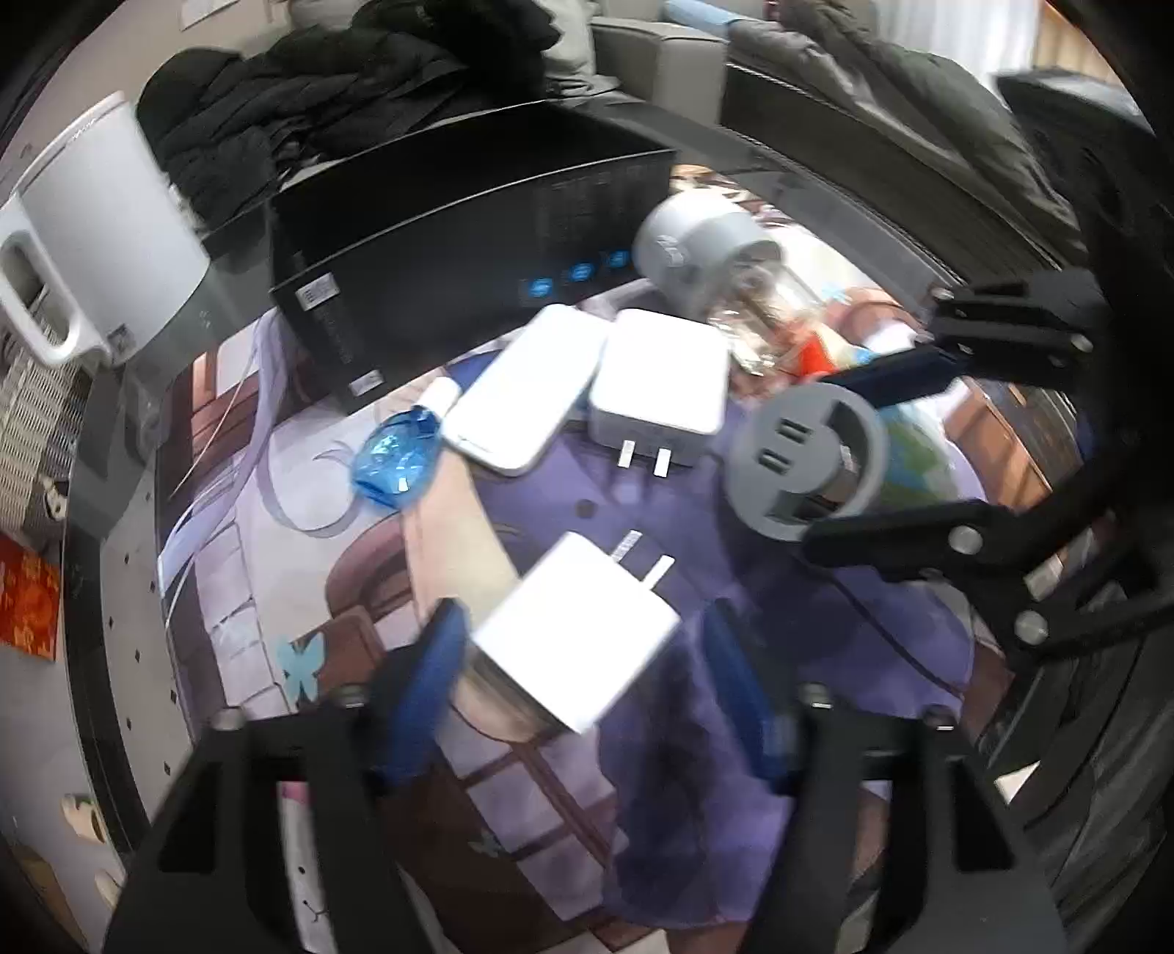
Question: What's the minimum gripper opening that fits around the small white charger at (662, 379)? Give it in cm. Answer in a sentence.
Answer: The width of the small white charger at (662, 379) is 4.6 centimeters.

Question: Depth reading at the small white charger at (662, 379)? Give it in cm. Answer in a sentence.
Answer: The estimated depth of the small white charger at (662, 379) from the camera is 15.3 centimeters.

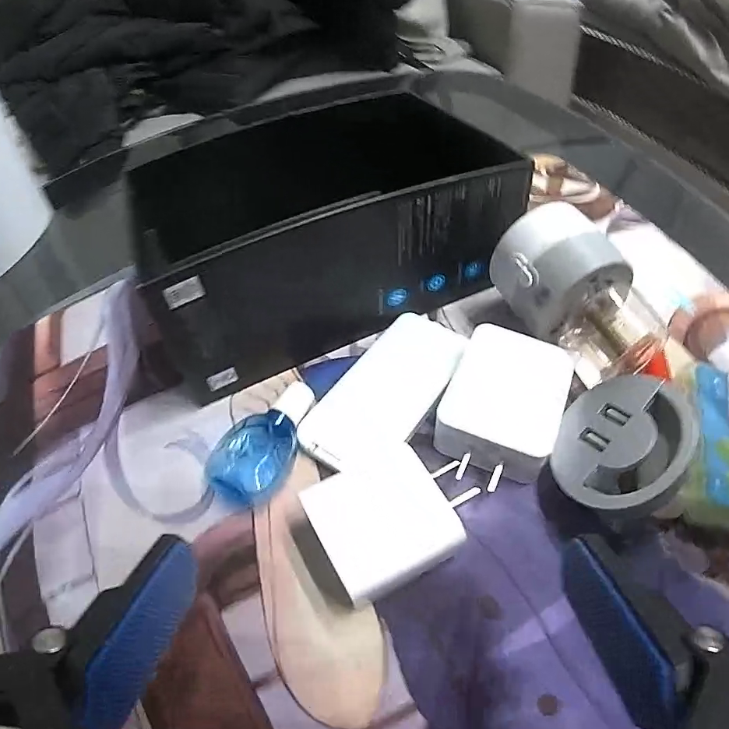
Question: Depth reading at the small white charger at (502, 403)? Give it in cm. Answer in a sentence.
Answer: The estimated depth of the small white charger at (502, 403) from the camera is 17.3 centimeters.

